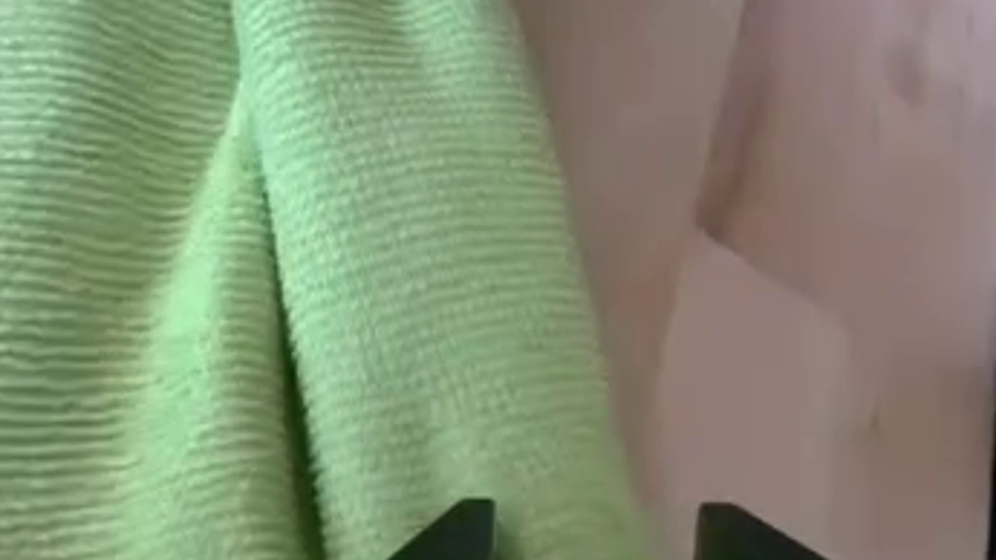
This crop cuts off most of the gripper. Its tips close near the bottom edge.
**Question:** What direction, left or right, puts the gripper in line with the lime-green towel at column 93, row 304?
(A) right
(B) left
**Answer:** B

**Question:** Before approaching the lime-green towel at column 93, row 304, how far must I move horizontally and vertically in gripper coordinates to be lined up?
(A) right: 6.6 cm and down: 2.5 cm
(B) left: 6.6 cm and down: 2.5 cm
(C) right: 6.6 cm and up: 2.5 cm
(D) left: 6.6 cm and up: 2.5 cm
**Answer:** D

